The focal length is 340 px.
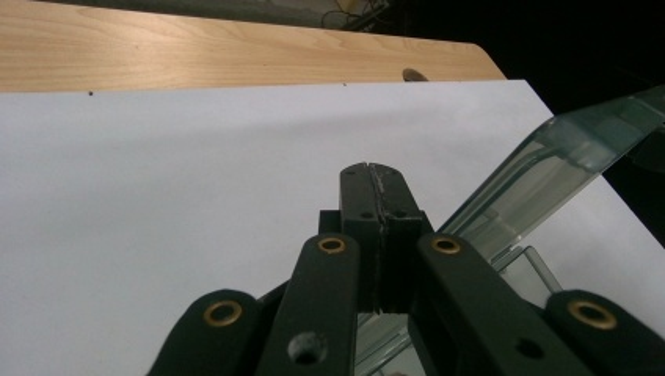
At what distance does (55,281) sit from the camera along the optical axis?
0.149 metres

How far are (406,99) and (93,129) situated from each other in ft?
0.927

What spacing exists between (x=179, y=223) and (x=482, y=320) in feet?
0.565

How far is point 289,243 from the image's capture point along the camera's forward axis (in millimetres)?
211

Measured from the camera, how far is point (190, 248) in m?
0.183

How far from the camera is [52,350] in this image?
0.138 meters

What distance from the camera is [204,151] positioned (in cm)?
21.7

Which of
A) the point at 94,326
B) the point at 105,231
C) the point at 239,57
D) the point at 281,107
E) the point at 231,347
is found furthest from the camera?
the point at 239,57

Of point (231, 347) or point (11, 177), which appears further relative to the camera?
point (11, 177)

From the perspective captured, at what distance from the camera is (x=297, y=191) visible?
234 millimetres

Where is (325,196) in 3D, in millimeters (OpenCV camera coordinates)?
(-5, 6, 244)

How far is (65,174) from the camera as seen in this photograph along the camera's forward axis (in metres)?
0.172

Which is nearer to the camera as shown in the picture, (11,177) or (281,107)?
(11,177)

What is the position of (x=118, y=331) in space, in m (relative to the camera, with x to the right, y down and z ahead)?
(-0.095, 0.064, 0.150)

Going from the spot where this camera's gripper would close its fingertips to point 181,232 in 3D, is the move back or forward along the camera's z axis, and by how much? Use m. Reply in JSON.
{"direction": "forward", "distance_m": 0.073}

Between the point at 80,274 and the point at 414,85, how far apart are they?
13.74 inches

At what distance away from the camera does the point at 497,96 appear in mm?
480

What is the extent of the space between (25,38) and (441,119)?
357 millimetres

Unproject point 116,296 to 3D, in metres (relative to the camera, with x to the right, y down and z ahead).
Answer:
(-0.100, 0.050, 0.157)

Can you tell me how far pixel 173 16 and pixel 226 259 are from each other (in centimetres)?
22.8

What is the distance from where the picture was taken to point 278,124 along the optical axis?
25.7cm

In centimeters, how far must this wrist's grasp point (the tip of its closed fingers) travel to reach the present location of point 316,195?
13.1

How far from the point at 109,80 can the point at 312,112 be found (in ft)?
0.484

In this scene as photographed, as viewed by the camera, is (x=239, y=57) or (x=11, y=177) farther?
(x=239, y=57)

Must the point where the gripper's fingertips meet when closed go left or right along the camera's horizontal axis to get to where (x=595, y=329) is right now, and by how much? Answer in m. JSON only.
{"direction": "right", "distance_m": 0.031}

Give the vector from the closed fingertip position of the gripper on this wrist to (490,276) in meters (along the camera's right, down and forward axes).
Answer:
(0.020, 0.015, -0.048)

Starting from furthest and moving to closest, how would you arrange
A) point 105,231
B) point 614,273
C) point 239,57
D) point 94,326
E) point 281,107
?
point 614,273
point 239,57
point 281,107
point 105,231
point 94,326
